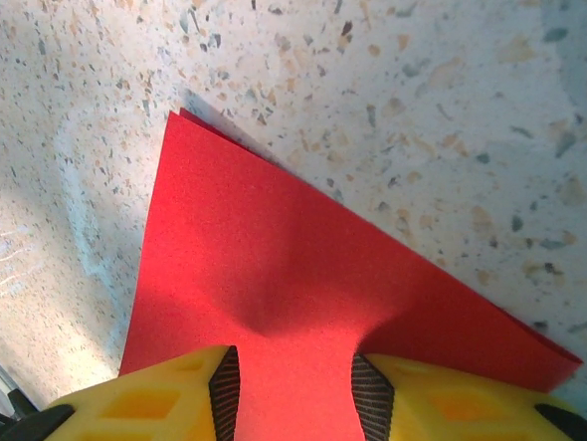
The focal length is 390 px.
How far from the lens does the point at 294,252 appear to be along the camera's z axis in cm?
8.8

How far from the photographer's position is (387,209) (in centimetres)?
7.2

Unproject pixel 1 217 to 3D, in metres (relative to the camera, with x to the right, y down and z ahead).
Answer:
(-0.170, -0.002, 0.226)

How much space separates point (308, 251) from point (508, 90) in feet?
0.160

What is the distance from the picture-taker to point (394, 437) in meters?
0.070

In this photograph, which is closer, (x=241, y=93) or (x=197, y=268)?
(x=241, y=93)

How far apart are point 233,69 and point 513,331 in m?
0.073

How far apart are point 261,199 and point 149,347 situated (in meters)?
0.095

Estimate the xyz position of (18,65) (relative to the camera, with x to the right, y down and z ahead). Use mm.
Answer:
(-100, -57, 141)

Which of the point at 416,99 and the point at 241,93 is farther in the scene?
the point at 241,93

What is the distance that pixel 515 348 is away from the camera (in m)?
0.066

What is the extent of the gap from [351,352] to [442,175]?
0.048m

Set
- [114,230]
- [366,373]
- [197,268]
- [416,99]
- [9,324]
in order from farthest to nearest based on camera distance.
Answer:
[9,324] → [114,230] → [197,268] → [366,373] → [416,99]

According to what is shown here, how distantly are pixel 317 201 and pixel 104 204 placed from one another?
0.095m

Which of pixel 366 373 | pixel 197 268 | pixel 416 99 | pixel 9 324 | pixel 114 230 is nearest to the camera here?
pixel 416 99

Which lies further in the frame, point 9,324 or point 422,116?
point 9,324

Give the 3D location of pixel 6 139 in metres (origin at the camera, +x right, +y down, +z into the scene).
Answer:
(-0.130, -0.037, 0.175)

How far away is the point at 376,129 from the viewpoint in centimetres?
6.7

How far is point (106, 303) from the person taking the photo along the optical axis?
0.176 m

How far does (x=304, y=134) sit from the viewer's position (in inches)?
3.02

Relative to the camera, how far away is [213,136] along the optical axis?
0.090 meters

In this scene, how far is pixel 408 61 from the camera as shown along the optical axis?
0.060m

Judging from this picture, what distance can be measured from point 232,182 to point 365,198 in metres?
0.034
